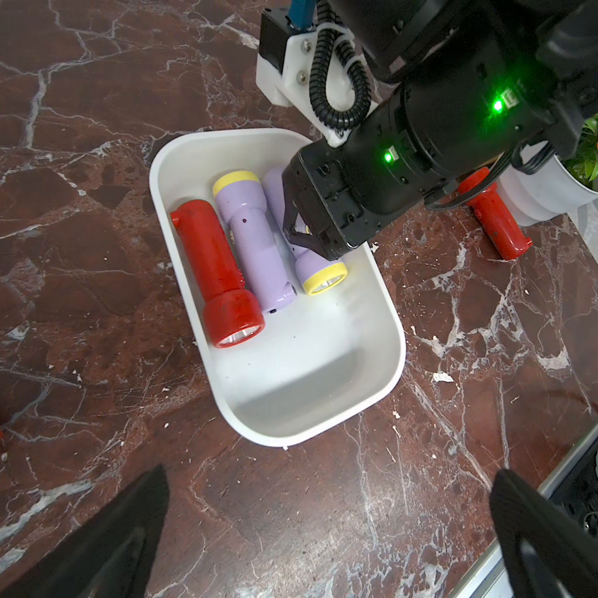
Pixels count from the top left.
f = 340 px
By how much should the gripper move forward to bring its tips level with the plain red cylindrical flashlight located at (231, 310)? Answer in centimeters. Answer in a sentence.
The along-axis distance from the fingertips to the plain red cylindrical flashlight located at (231, 310) works out to 17.1 cm.

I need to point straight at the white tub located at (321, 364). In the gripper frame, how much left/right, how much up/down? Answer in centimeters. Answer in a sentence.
Aligning the claw with the white tub located at (321, 364) in the end effector's frame takes 0.6 cm left and 11.3 cm down.

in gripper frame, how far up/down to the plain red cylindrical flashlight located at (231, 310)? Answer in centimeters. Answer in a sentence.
The TCP, moving up or down in the gripper's own frame to center on the plain red cylindrical flashlight located at (231, 310), needs to go 4.0 cm down.

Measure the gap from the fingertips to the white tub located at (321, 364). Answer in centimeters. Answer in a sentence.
Measured from the fingertips, the white tub is 22.9 cm away.

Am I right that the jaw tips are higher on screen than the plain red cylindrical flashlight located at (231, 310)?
No.

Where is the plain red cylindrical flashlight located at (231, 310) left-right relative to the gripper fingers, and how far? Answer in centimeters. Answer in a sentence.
The left/right gap between the gripper fingers and the plain red cylindrical flashlight located at (231, 310) measures 7.6 cm left.

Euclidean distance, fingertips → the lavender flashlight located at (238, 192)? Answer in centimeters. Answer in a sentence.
Measured at the fingertips, my distance to the lavender flashlight located at (238, 192) is 25.9 cm.

